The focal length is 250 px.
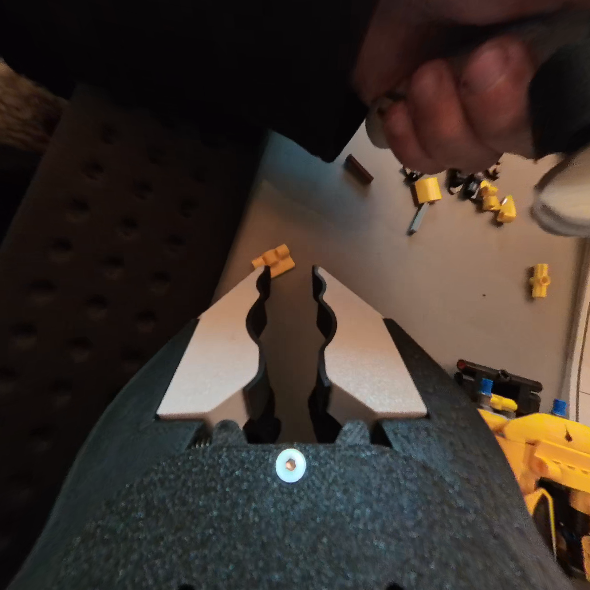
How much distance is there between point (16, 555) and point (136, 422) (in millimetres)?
132

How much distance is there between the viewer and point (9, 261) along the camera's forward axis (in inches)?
4.64

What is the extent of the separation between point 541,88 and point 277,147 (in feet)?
0.450

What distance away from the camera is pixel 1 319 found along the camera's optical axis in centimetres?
11.6

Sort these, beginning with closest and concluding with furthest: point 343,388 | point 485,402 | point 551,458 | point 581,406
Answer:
point 343,388, point 551,458, point 485,402, point 581,406

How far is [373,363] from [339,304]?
0.032 metres

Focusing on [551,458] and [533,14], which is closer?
[533,14]

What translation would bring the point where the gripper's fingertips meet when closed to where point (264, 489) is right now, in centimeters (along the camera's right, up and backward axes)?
(-0.5, -5.1, 10.6)

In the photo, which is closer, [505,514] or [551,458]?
[505,514]

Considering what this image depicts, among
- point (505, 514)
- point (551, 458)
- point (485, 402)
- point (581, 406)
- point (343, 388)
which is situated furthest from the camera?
point (581, 406)

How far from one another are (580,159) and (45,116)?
23.0cm

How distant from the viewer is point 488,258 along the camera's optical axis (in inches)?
7.12

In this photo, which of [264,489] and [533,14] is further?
[533,14]

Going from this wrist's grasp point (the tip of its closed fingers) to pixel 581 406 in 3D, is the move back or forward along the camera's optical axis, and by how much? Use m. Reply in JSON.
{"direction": "forward", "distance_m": 0.020}

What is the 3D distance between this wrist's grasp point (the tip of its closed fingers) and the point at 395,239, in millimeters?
78

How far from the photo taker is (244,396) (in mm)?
68

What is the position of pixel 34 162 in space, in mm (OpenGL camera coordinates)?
(-140, 71, -133)

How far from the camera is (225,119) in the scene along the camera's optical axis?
0.481ft

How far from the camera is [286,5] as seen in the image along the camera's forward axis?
8.0cm

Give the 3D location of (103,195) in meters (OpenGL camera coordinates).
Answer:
(-0.099, 0.052, -0.129)

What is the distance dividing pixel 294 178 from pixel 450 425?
0.525 ft

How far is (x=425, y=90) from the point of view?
9.5 centimetres

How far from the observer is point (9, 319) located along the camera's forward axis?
116 millimetres

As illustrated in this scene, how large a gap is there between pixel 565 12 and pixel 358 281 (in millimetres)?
125

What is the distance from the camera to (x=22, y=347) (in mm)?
117

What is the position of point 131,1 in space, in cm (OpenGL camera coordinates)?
(-6.3, 11.2, -9.5)

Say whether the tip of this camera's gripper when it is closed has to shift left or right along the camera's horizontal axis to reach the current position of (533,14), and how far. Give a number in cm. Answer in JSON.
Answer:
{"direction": "right", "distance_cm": 7.2}
